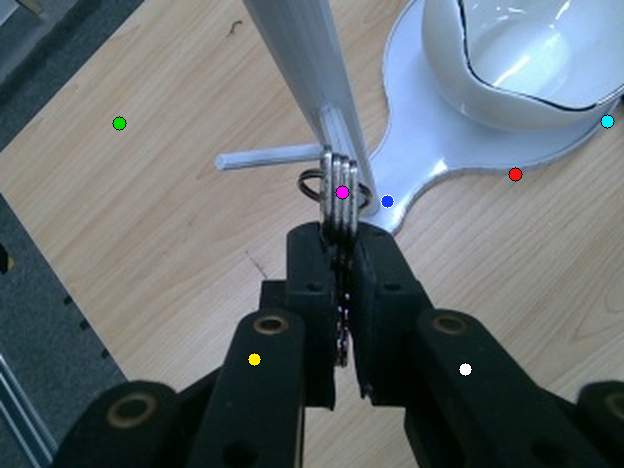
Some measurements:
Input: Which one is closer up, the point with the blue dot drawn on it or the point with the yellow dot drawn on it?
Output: The point with the yellow dot drawn on it is closer to the camera.
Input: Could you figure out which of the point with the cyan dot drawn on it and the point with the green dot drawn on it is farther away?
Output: It would be the point with the green dot drawn on it.
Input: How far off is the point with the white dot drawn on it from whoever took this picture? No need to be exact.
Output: Around 6 centimetres.
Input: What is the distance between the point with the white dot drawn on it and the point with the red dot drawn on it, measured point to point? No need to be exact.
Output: My estimate is 29 centimetres.
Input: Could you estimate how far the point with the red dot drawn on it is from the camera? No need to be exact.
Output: It's 31 centimetres away.
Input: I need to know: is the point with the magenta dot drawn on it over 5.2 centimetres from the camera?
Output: Yes.
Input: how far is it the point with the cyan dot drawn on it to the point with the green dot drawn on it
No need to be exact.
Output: My estimate is 40 centimetres.
